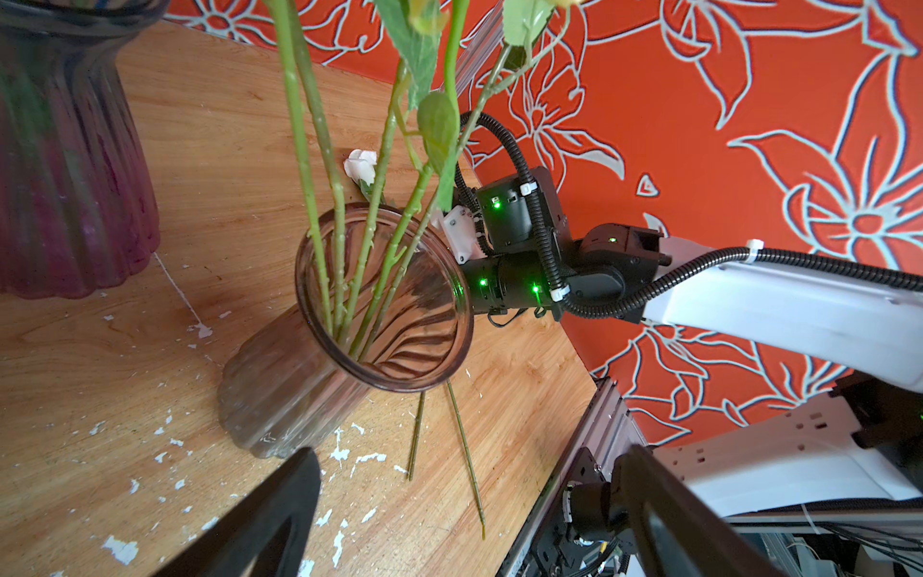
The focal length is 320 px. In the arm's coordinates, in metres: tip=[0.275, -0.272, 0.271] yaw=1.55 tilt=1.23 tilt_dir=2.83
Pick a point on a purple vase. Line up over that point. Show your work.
Purple vase: pixel (104, 189)
Where the gripper would land: (255, 519)
Error right in the picture ≈ -0.156 m
Error up in the picture ≈ 0.140 m
Picture right, in the arm's axes = (cos(yaw), sin(yaw)) = (cos(1.55), sin(1.55)) = (0.021, 1.000)
Picture up, in the arm's axes = (-sin(yaw), cos(yaw)) = (-1.000, 0.021)
Move = error right × picture right + error up × picture up = -0.156 × (0.021, 1.000) + 0.140 × (-1.000, 0.021) = (-0.143, -0.153) m
Target = tip + move = (0.275, -0.272) + (-0.143, -0.153) = (0.132, -0.425) m
Length of the move = √((-0.143)² + (-0.153)²) = 0.209 m
Already lined up (within 0.02 m)? 0.209 ≥ 0.02, so no
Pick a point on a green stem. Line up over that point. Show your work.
Green stem: pixel (286, 37)
Where the gripper would land: (255, 519)
Error right in the picture ≈ -0.081 m (as if seen from straight overhead; perspective puts the point's pixel right of the landing spot)
Error up in the picture ≈ 0.067 m
Picture right, in the arm's axes = (cos(yaw), sin(yaw)) = (cos(1.55), sin(1.55)) = (0.021, 1.000)
Picture up, in the arm's axes = (-sin(yaw), cos(yaw)) = (-1.000, 0.021)
Move = error right × picture right + error up × picture up = -0.081 × (0.021, 1.000) + 0.067 × (-1.000, 0.021) = (-0.069, -0.080) m
Target = tip + move = (0.275, -0.272) + (-0.069, -0.080) = (0.206, -0.352) m
Length of the move = √((-0.069)² + (-0.080)²) = 0.106 m
Already lined up (within 0.02 m)? 0.106 ≥ 0.02, so no
